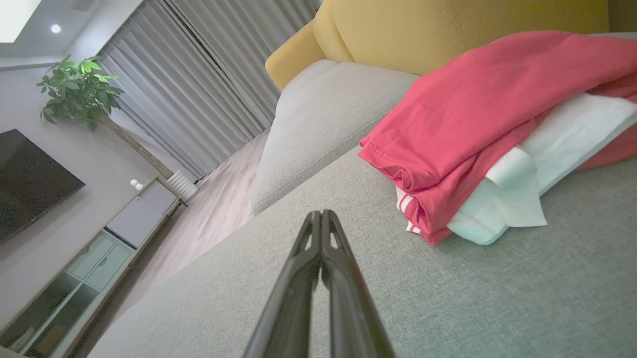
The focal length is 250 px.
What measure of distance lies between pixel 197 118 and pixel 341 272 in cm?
405.5

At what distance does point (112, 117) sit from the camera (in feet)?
10.469

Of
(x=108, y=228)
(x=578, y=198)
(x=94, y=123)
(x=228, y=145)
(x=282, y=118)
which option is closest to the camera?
(x=578, y=198)

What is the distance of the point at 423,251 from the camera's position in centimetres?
18.3

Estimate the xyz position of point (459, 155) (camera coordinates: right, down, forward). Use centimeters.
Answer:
(9.5, -2.9, 16.5)

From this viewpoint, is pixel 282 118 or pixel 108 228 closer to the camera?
pixel 282 118

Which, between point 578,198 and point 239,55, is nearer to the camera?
point 578,198

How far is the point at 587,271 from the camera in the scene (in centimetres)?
12.0

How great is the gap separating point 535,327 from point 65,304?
254.1cm

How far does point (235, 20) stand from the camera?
2.985 meters

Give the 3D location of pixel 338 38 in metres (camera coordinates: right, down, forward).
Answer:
(0.116, -0.942, 1.424)

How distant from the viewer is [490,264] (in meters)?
0.150

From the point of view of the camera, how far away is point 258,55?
3195mm

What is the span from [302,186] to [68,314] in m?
2.281

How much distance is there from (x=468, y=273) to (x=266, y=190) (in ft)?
1.748

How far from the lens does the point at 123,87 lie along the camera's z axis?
127.39 inches

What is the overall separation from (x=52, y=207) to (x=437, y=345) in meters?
2.957

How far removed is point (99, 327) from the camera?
1.752m

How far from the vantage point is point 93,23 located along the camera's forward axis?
9.250 ft

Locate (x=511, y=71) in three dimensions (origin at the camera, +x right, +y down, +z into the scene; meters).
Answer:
(0.143, -0.095, 0.176)

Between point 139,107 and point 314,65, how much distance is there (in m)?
2.799

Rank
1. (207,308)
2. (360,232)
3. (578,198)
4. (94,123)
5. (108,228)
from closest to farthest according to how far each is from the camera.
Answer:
1. (578,198)
2. (360,232)
3. (207,308)
4. (108,228)
5. (94,123)

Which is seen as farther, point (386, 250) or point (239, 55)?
point (239, 55)
